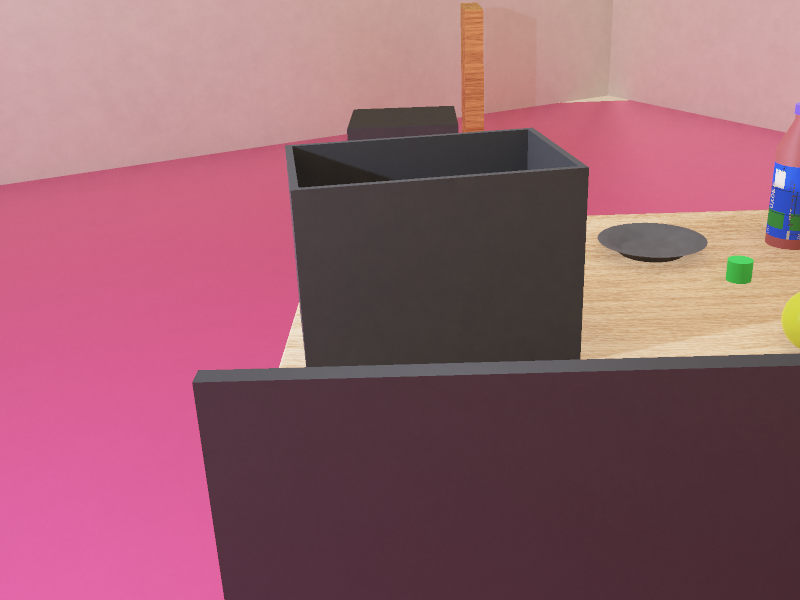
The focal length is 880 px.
What's the range from the camera to the cylinder @ x=739, y=269 in m? 1.152
What depth would a depth sensor at the camera report for the plate @ x=652, y=241 in m? 1.313
Tell me the distance from the viewpoint to point x=159, y=242. Give it in m. 3.311
Depth of point x=745, y=19 from the viewer in m? 4.635
